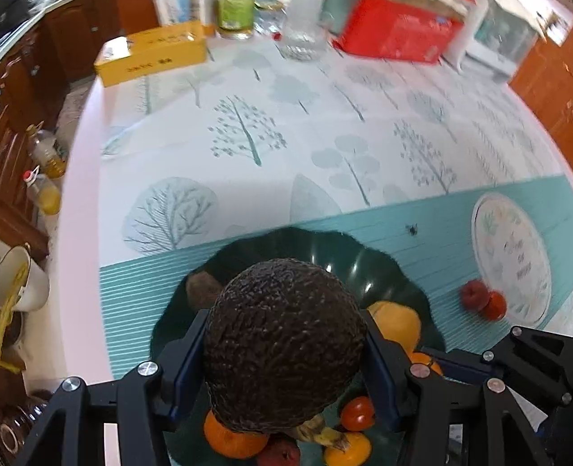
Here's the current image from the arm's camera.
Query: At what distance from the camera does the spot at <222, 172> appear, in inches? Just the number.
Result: 10.9
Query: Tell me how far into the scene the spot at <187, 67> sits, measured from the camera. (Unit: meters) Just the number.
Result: 0.363
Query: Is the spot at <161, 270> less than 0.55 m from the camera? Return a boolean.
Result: true
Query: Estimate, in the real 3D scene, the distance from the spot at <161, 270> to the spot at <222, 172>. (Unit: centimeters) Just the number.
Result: 11.7
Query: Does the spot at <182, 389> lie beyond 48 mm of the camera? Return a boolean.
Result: true
